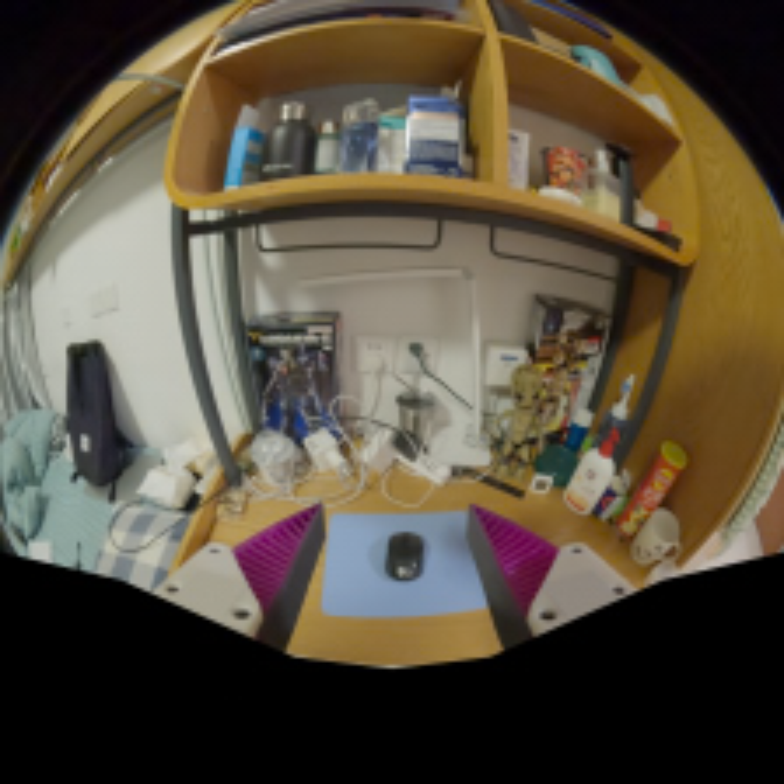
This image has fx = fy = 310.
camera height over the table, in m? 0.487m.
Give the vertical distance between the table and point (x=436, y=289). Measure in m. 0.362m.
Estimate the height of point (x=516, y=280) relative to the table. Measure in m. 0.397m.
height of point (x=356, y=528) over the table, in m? 0.000m.
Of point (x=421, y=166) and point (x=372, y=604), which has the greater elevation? Point (x=421, y=166).
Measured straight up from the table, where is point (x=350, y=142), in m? 0.613m.
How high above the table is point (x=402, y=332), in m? 0.264m.
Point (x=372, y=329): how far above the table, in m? 0.270m.
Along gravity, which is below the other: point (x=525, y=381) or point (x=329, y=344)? Point (x=525, y=381).
